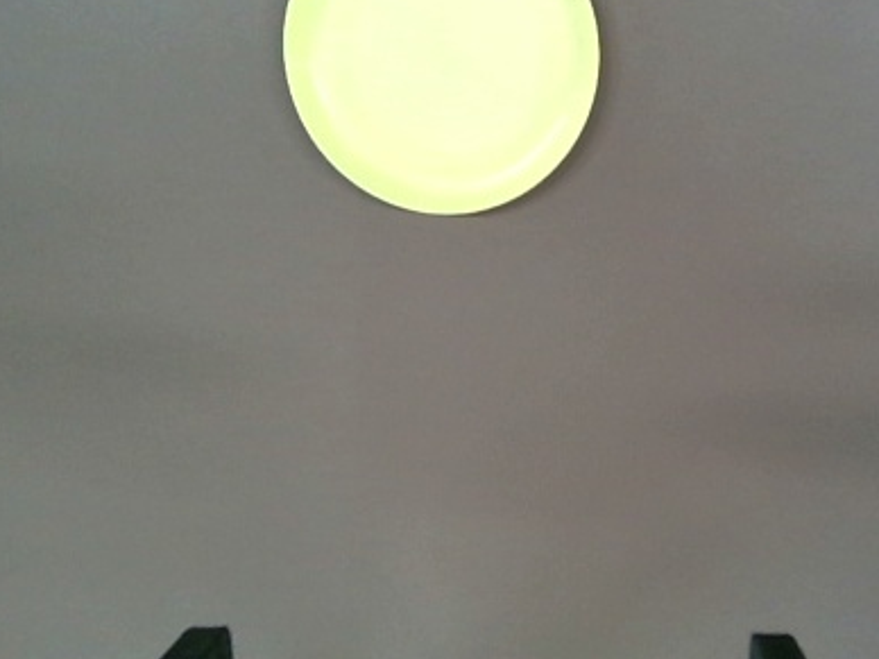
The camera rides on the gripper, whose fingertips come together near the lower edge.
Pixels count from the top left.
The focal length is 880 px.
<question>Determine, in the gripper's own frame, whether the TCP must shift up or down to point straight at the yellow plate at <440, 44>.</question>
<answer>Up</answer>
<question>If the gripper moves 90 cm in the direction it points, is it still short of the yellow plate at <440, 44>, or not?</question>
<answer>No</answer>
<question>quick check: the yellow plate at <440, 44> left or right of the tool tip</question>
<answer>Left</answer>
